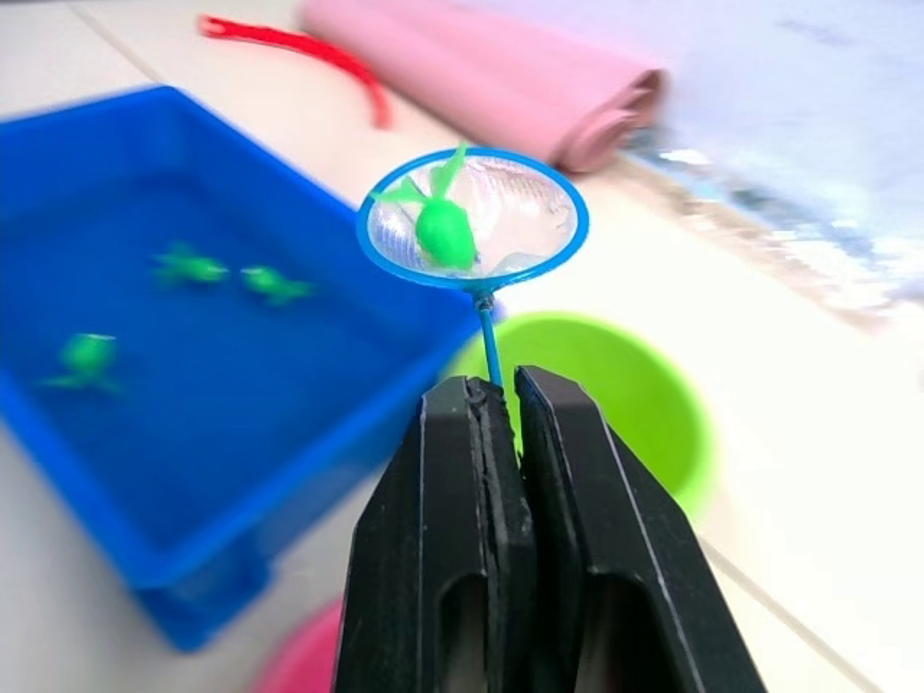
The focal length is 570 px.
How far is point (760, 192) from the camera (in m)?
0.518
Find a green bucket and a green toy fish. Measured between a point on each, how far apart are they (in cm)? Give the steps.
Green bucket: at (601, 364), depth ≈ 26.7 cm
Green toy fish: at (88, 354), depth ≈ 28.2 cm
Offset across the image ≈ 25.4 cm
Depth offset = 28.2 - 26.7 = 1.5 cm
Straight-line distance = sqrt(offset across the image^2 + depth offset^2) = sqrt(25.4^2 + 1.5^2) = 25.4 cm
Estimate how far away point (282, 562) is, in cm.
24.9
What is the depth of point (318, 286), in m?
0.350
